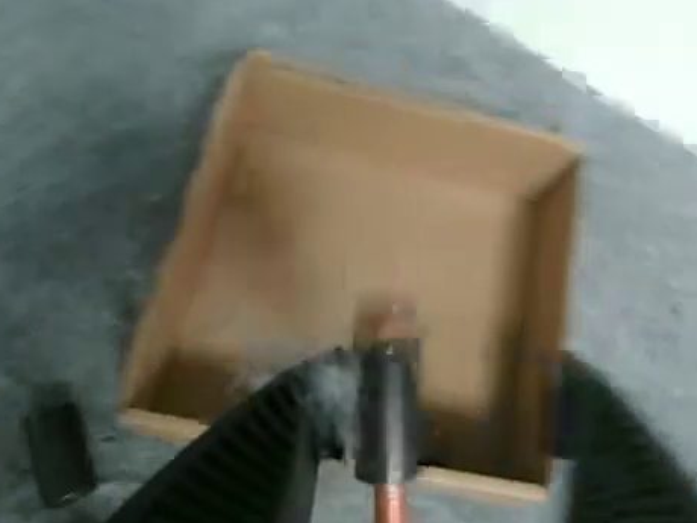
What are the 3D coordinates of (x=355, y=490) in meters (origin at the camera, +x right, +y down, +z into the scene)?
(0.003, 0.093, 0.282)

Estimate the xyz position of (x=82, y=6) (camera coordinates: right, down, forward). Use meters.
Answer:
(-0.131, -0.126, 0.348)

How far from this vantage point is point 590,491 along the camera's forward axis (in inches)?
3.50

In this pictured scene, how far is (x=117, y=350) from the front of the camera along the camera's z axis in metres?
0.291

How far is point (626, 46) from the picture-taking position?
349mm

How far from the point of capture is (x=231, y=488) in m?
0.093

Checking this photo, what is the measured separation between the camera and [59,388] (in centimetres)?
28.3

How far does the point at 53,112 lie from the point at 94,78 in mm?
26

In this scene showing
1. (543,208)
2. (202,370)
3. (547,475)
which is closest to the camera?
(547,475)

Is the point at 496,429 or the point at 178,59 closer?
the point at 496,429

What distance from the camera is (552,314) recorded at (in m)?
0.290

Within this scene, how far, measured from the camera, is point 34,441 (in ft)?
0.867

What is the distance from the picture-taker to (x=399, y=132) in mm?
309

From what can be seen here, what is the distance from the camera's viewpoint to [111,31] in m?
0.346

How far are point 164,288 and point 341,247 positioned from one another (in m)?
0.091

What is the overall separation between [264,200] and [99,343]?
0.093 meters

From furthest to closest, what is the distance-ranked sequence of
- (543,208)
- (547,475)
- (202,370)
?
(543,208) → (202,370) → (547,475)

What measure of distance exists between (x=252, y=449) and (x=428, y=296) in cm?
22.0

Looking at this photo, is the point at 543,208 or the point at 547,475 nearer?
the point at 547,475

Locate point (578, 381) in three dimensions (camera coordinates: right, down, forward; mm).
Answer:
(39, 20, 114)

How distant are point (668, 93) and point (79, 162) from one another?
300 mm

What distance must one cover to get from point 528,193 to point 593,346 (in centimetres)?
8.0

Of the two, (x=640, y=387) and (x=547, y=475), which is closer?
(x=547, y=475)
